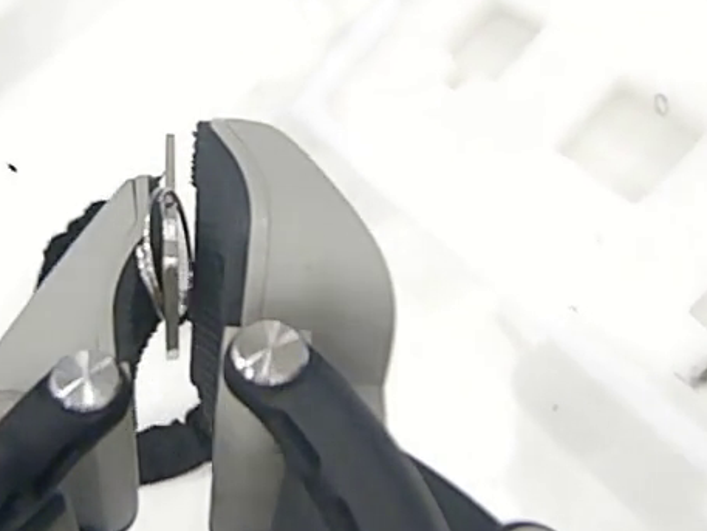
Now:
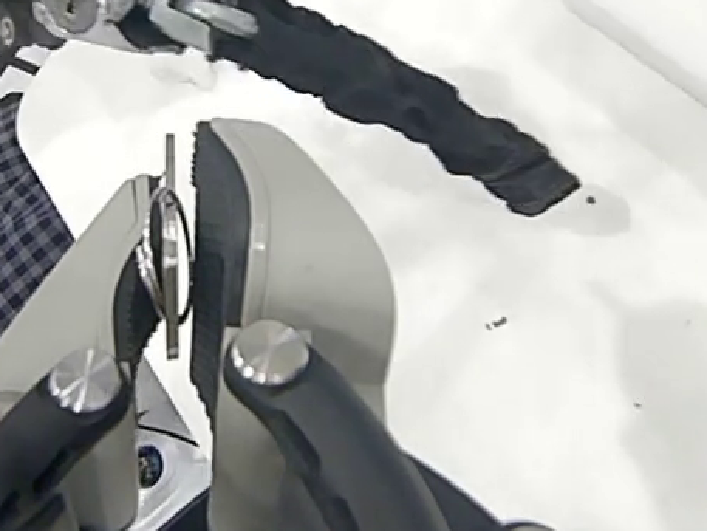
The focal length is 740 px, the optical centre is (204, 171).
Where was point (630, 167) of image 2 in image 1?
hidden
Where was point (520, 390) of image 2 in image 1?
hidden
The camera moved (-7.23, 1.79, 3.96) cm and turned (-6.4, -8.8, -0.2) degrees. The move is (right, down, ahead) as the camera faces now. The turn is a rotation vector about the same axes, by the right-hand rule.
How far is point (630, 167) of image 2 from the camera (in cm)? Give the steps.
In image 1: hidden, so can't triangulate
Depth ≈ 39.0 cm
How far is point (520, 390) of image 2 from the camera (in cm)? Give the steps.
In image 1: hidden, so can't triangulate
Depth ≈ 39.9 cm
